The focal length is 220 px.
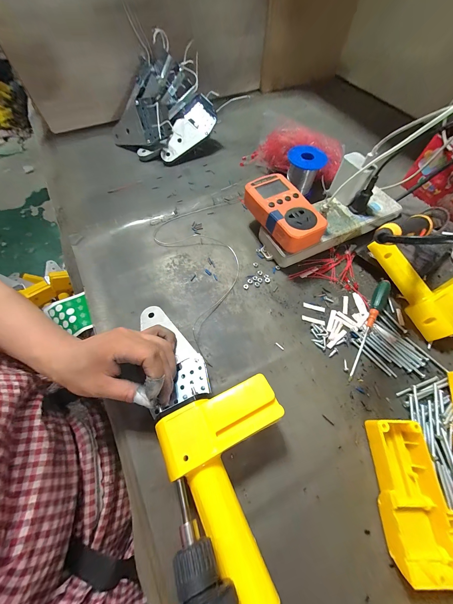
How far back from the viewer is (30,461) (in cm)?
20.7

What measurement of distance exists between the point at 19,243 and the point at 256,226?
1.672 meters

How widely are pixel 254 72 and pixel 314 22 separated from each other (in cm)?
16.7

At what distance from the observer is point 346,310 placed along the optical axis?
30.6 centimetres

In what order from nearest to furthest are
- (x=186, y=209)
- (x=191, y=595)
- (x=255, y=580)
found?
(x=191, y=595) < (x=255, y=580) < (x=186, y=209)

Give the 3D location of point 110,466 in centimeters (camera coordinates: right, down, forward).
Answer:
(-14.0, 20.0, 27.2)

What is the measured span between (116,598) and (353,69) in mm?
1139

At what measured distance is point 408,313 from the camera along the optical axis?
29.0 cm

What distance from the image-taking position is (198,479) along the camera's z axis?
0.184m

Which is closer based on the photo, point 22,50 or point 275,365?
point 275,365

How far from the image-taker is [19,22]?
361mm

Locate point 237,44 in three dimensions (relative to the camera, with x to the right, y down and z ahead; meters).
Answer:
(0.024, -0.579, 0.505)

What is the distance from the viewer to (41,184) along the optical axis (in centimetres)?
156.1

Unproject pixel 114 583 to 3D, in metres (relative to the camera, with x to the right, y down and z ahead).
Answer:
(-0.116, 0.293, 0.233)

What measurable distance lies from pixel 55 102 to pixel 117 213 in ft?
1.168

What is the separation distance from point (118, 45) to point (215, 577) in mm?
798

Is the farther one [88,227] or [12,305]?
[88,227]

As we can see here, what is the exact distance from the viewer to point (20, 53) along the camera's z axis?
0.416 meters

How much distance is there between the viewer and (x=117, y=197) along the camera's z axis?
410 millimetres

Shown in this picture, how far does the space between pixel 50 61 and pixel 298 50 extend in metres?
0.601

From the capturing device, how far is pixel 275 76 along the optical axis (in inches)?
25.75

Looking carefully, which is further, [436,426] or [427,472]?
[436,426]

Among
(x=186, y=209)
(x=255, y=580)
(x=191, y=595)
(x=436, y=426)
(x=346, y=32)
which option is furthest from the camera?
(x=346, y=32)
